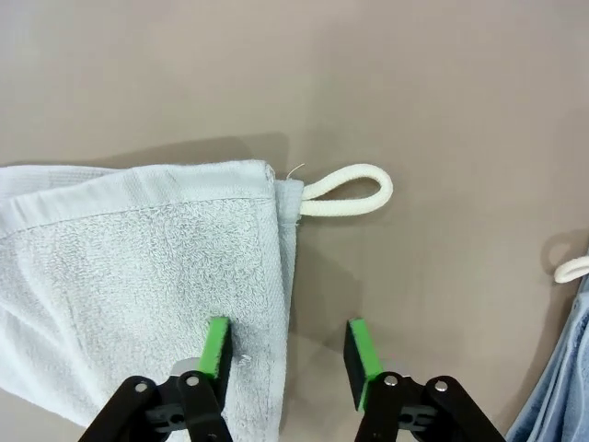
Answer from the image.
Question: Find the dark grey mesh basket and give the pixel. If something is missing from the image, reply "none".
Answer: none

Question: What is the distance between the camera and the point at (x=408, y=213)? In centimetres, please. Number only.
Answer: 13.0

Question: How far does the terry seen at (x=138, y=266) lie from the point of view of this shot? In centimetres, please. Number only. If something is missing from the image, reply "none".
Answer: 14.1

